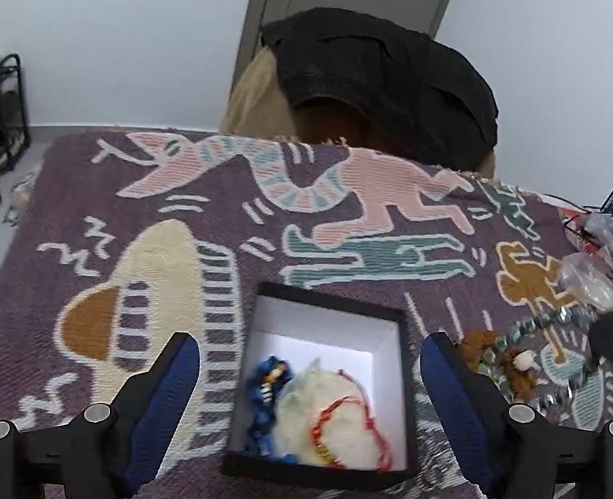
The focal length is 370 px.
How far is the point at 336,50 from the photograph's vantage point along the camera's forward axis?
563 millimetres

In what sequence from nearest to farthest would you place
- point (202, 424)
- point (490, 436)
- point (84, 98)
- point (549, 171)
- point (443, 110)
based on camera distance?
point (490, 436) < point (202, 424) < point (443, 110) < point (549, 171) < point (84, 98)

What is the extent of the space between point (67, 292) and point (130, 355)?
76 mm

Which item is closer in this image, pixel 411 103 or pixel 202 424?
pixel 202 424

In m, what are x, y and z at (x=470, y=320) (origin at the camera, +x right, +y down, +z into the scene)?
(0.163, 0.071, 0.342)

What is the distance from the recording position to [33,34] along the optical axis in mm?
1079

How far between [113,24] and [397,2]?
4.082 feet

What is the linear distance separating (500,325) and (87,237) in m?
0.409

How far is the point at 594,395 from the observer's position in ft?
0.991

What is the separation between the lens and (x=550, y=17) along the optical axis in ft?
2.905

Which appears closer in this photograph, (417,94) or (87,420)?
(87,420)

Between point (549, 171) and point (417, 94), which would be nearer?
point (417, 94)

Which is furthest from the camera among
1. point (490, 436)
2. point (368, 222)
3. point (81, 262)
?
point (368, 222)

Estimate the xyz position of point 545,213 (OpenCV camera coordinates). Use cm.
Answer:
(41.2, -5.9, 54.8)

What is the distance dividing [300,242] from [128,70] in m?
1.486

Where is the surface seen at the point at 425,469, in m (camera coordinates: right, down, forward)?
(0.084, 0.158, 0.225)

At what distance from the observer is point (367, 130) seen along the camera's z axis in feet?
2.150

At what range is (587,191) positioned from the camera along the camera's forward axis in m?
0.855

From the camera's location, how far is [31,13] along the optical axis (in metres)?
1.008

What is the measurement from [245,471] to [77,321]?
0.160 meters

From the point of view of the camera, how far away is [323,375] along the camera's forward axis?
10.14 inches

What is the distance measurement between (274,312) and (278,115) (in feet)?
1.335

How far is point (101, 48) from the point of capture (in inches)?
49.26
